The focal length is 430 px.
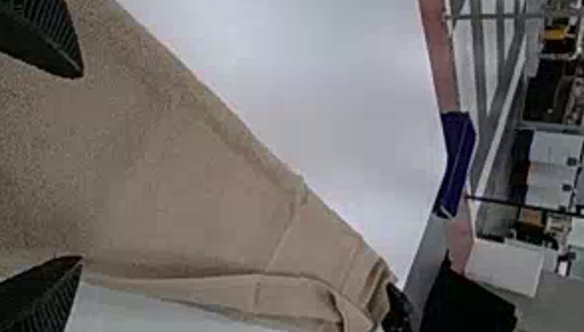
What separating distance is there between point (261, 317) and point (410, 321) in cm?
34.7

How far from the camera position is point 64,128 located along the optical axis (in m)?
0.229

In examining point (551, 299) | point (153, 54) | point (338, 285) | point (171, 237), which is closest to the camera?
point (153, 54)

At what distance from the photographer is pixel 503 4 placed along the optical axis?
534.3 cm

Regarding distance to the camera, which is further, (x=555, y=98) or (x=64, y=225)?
(x=555, y=98)

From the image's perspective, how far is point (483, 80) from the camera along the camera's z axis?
208.21 inches

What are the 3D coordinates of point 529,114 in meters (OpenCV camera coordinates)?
(4.269, -0.939, 8.279)

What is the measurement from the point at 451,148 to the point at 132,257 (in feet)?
7.449

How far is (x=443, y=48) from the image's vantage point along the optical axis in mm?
3785

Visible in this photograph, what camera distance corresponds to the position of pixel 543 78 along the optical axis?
8095 millimetres

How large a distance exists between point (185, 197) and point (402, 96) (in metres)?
0.467

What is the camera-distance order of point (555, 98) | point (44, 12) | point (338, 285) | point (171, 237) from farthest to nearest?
1. point (555, 98)
2. point (338, 285)
3. point (171, 237)
4. point (44, 12)

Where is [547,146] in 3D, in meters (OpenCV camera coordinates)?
(4.525, -0.356, 8.188)

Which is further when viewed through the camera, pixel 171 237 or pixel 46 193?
pixel 171 237

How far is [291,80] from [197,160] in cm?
14.3

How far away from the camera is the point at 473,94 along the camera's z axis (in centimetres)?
502.9

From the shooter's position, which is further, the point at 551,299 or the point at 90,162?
the point at 551,299

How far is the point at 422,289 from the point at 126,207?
4757 mm

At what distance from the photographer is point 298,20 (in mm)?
415

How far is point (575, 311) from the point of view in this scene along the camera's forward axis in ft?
20.266

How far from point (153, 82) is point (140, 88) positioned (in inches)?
0.48

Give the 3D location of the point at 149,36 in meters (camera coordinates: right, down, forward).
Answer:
(-0.093, -0.084, 0.271)

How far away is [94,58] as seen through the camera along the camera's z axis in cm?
23.7
